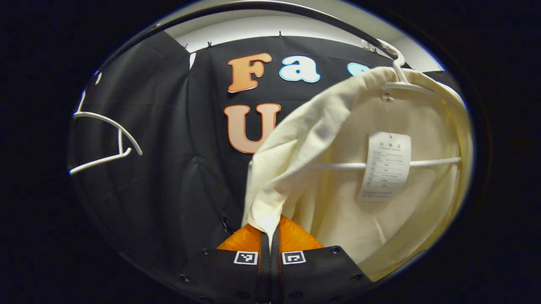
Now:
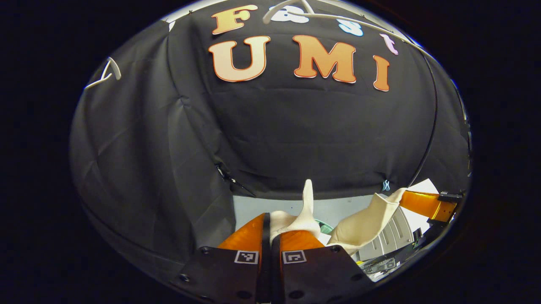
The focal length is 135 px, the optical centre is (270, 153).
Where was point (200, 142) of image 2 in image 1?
[209, 197]
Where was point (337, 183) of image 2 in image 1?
hidden
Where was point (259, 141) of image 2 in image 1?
hidden
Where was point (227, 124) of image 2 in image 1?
[236, 187]
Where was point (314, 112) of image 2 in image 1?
hidden
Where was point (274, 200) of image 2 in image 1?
hidden
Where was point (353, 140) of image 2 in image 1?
hidden
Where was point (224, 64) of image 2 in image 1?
[237, 132]
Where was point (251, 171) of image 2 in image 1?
hidden
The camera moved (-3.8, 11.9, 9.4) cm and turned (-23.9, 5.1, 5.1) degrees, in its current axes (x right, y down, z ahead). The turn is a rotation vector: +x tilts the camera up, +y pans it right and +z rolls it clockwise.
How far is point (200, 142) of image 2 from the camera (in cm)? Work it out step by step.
Same point in image 1: (209, 197)
Lens distortion: too large to triangulate
Depth by eye ≈ 81.8 cm
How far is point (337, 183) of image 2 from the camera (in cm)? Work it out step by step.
Same point in image 1: hidden, so can't triangulate
Depth by eye ≈ 101.0 cm
